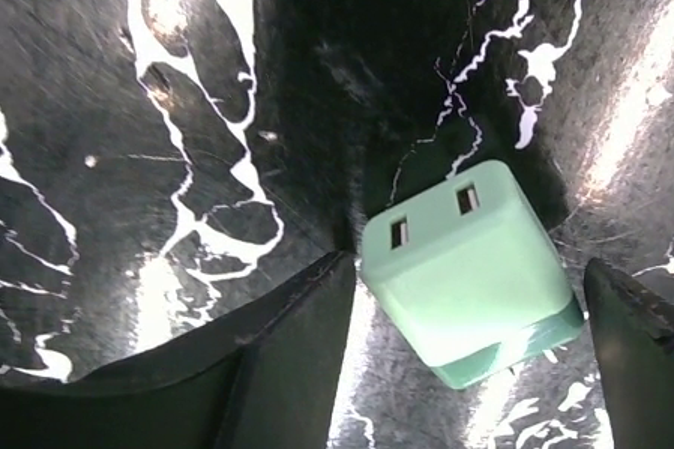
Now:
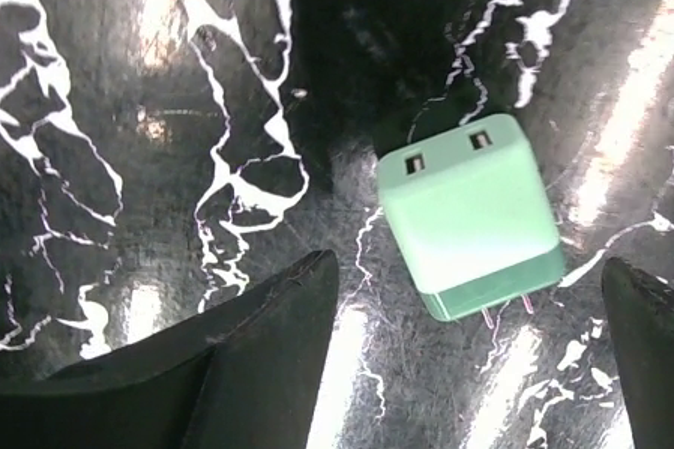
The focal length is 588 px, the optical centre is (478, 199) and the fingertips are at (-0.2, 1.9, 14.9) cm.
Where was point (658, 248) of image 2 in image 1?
[671, 291]
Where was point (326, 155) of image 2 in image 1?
[302, 200]
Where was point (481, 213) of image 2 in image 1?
[471, 280]
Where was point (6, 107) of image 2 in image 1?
out of view
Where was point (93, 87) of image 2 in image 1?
[33, 132]
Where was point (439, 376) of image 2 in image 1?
[431, 418]
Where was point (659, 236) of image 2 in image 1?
[673, 279]
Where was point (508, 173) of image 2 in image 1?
[500, 239]
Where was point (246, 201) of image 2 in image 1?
[215, 249]
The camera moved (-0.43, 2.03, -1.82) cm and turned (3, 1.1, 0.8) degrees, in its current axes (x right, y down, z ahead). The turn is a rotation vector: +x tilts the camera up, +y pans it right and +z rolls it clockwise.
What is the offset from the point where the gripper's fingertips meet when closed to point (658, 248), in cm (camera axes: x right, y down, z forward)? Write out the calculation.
Same point in image 1: (671, 291)
Lens distortion: small
Without the rotation = (671, 291) rotated by (-3, -1.1, -0.8) degrees = (662, 320)
Disparity in y = 320 - 248 = 72 px
Pixels from centre = 320 - 199 = 121 px
Depth = (focal length * move down - pixels from centre * move ahead) / disparity = (588 * 2.03 - 121 * (-1.82)) / 72 = (1193.64 - (-220.22)) / 72 = 1413.86 / 72 = 19.6 cm
Right of the camera = (x - centre x) * depth / focal length = (658 - 478) * 19.6 / 588 = 6.0 cm
Down from the camera = (y - centre y) * depth / focal length = (248 - 199) * 19.6 / 588 = 1.6 cm
From the fingertips = (right, down, depth) - fingertips = (6.0, 1.6, 19.6) - (-0.2, 1.9, 14.9) = (6.2, -0.3, 4.7) cm
Would closing now pinch that exact spot? no
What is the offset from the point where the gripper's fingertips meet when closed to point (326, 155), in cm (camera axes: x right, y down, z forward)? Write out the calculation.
Same point in image 1: (302, 200)
Lens distortion: small
Without the rotation = (302, 200) rotated by (-3, -1.1, -0.8) degrees = (290, 233)
Disparity in y = 233 - 155 = 78 px
Pixels from centre = 233 - 199 = 34 px
Depth = (focal length * move down - pixels from centre * move ahead) / disparity = (588 * 2.03 - 34 * (-1.82)) / 78 = (1193.64 - (-61.88)) / 78 = 1255.52 / 78 = 16.1 cm
Right of the camera = (x - centre x) * depth / focal length = (326 - 478) * 16.1 / 588 = -4.2 cm
Down from the camera = (y - centre y) * depth / focal length = (155 - 199) * 16.1 / 588 = -1.2 cm
From the fingertips = (right, down, depth) - fingertips = (-4.2, -1.2, 16.1) - (-0.2, 1.9, 14.9) = (-4.0, -3.1, 1.2) cm
Would closing now pinch that exact spot? no
